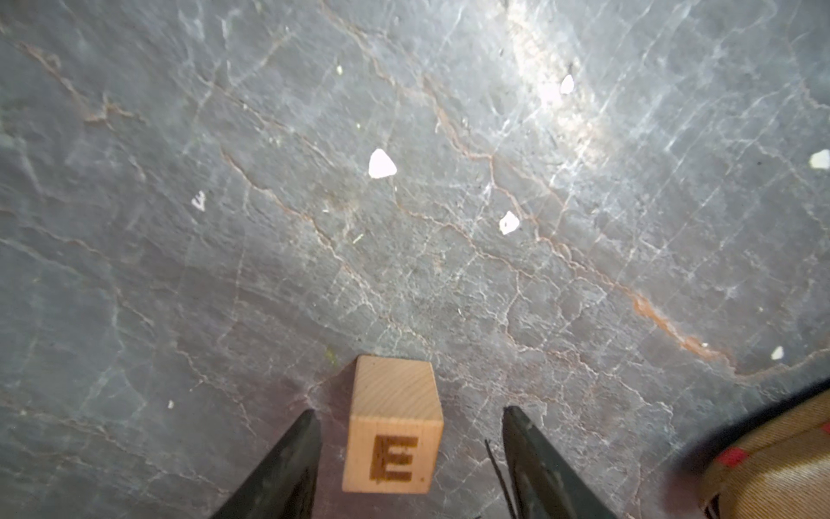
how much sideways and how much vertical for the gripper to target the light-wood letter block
0.5 cm to the left, 0.3 cm up
